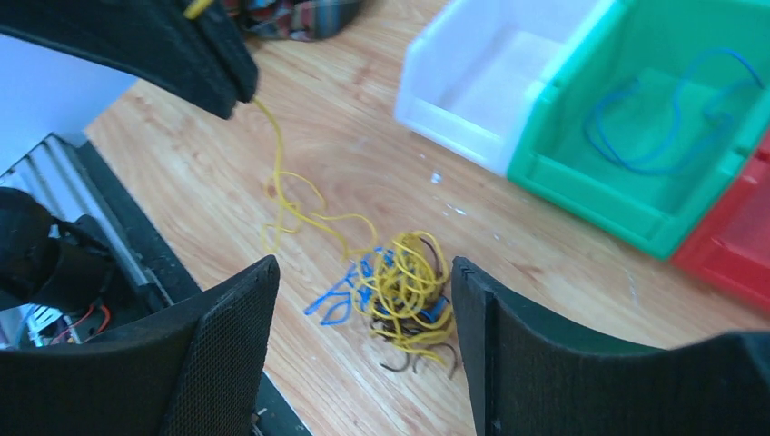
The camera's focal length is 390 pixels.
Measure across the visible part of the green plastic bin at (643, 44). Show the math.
Actual size: about 12.1 cm
Opposite edges: (573, 55), (752, 149)
Apparent size = sqrt((752 - 573)^2 + (149 - 55)^2) = 202 px
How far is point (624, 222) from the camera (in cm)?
26.2
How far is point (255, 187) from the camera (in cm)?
41.8
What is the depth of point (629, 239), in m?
0.262
